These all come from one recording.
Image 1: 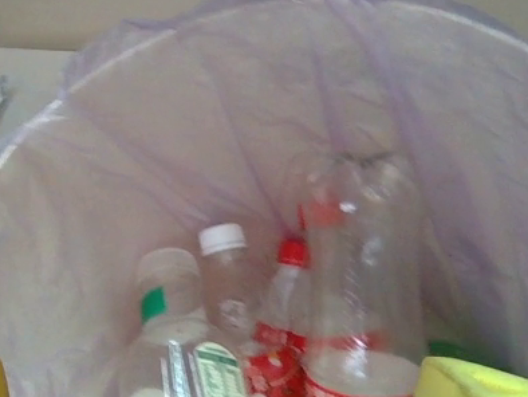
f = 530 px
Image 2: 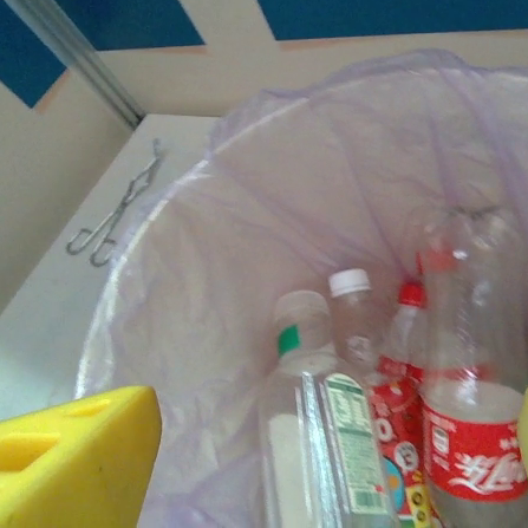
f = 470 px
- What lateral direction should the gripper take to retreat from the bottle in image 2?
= left
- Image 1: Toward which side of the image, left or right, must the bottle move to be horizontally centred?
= left
